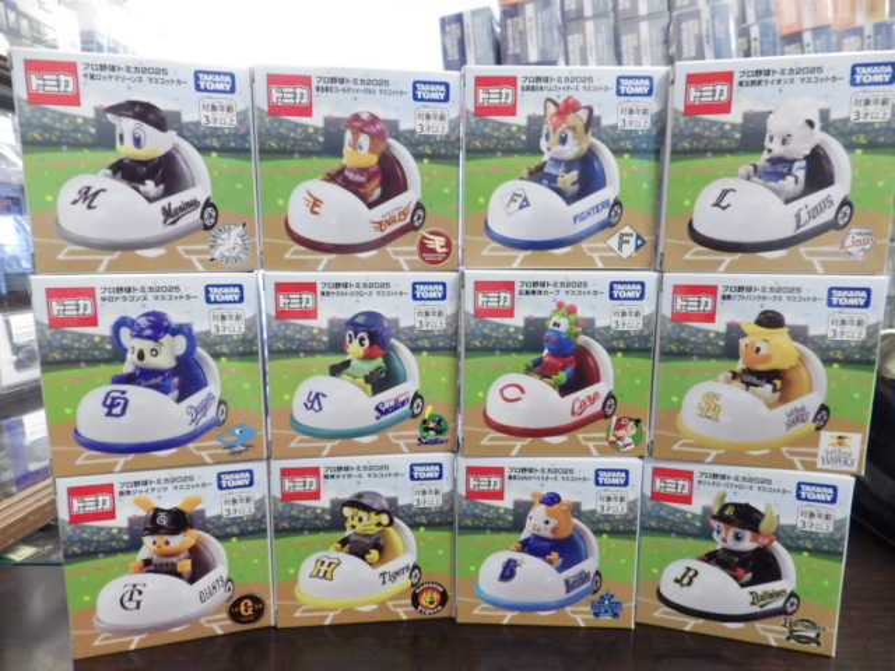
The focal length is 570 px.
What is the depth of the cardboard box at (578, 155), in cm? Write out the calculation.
Edges: (462, 167), (661, 167)
Physical size ≈ 8.8 cm
Size in pixels = 661 − 462 = 199 px
Depth = focal length × physical size ÷ size in pixels = 570 × 8.8 ÷ 199 = 25.2 cm
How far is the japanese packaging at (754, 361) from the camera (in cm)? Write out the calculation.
Edges: (655, 372), (875, 372)
Physical size ≈ 9.8 cm
Size in pixels = 875 − 655 = 220 px
Depth = focal length × physical size ÷ size in pixels = 570 × 9.8 ÷ 220 = 25.4 cm
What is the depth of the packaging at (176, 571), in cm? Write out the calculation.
Edges: (63, 567), (269, 548)
Physical size ≈ 9.6 cm
Size in pixels = √((269 − 63)² + (567 − 548)²) = 207 px
Depth = focal length × physical size ÷ size in pixels = 570 × 9.6 ÷ 207 = 26.4 cm
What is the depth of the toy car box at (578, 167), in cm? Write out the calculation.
Edges: (462, 167), (661, 167)
Physical size ≈ 8.8 cm
Size in pixels = 661 − 462 = 199 px
Depth = focal length × physical size ÷ size in pixels = 570 × 8.8 ÷ 199 = 25.2 cm
